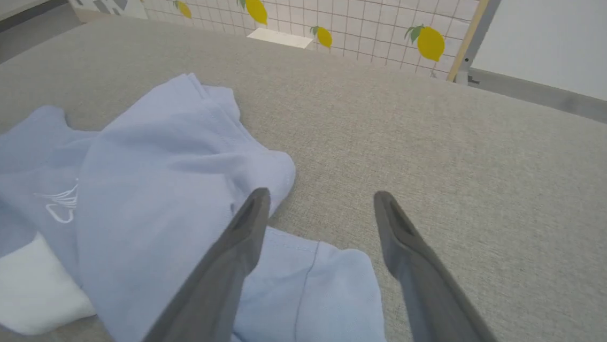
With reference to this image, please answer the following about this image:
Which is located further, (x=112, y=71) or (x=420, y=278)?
(x=112, y=71)

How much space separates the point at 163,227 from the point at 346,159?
163 millimetres

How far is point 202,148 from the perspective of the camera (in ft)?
0.788

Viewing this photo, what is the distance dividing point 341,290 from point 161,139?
193 millimetres

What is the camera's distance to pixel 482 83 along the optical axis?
0.936m

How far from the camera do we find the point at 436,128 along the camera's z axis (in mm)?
284

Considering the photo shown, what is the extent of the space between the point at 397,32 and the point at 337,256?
79.9cm

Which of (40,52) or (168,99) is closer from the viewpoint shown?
(168,99)

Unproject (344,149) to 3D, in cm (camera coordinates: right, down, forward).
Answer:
(4.1, -2.1, 26.2)

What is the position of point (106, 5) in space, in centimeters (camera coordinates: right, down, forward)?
(-90.0, -75.9, 119.9)

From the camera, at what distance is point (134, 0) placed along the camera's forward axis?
1.110 metres

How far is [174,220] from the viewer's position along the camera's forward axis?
18.8 cm

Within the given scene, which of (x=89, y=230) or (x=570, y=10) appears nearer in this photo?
(x=89, y=230)

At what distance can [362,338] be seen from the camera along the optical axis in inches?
5.99

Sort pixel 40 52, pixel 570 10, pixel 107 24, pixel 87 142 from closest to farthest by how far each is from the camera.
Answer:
pixel 87 142, pixel 40 52, pixel 107 24, pixel 570 10

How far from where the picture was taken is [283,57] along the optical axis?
1.281 feet

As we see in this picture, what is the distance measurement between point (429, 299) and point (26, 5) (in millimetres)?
2276

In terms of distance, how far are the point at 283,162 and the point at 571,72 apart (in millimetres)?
1093

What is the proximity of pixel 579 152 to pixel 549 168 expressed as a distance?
5.7cm

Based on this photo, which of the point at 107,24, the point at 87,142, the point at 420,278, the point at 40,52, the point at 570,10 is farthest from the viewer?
the point at 570,10

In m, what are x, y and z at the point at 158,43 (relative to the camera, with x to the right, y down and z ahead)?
(-0.227, -0.199, 0.415)

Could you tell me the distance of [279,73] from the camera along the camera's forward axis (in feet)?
1.166

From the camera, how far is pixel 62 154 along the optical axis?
0.250 meters
